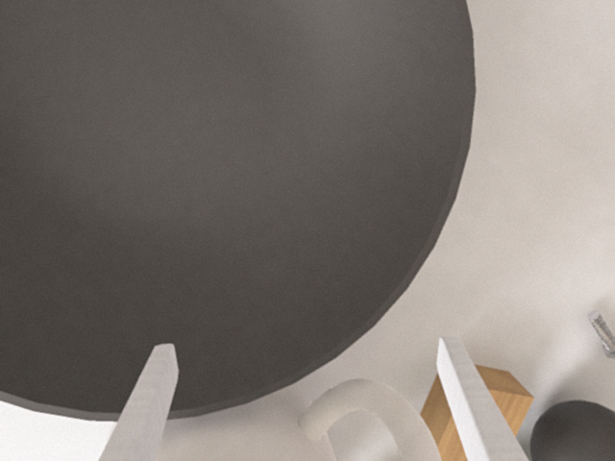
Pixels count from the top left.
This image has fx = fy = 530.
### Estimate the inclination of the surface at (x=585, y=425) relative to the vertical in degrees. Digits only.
13

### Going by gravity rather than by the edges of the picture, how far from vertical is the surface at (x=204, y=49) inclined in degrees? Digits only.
90

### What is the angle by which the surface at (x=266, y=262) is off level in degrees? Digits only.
35

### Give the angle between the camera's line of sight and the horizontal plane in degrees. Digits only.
68

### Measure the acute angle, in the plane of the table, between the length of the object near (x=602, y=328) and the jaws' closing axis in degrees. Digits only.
54

